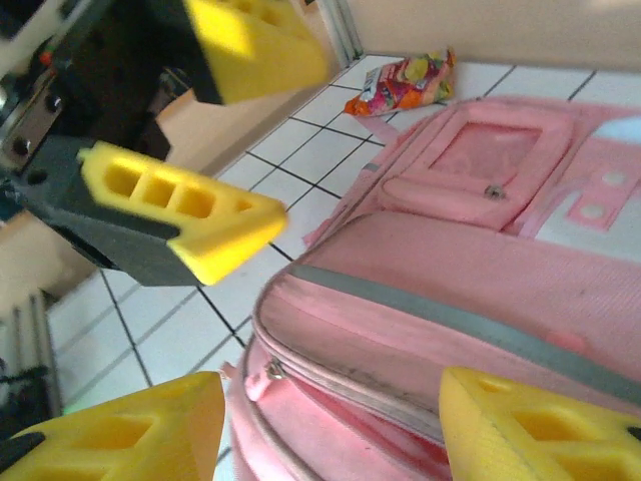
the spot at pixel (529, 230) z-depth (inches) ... 9.9
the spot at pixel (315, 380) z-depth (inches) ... 7.9
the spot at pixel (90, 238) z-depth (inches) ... 4.9
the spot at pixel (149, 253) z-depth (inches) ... 4.9
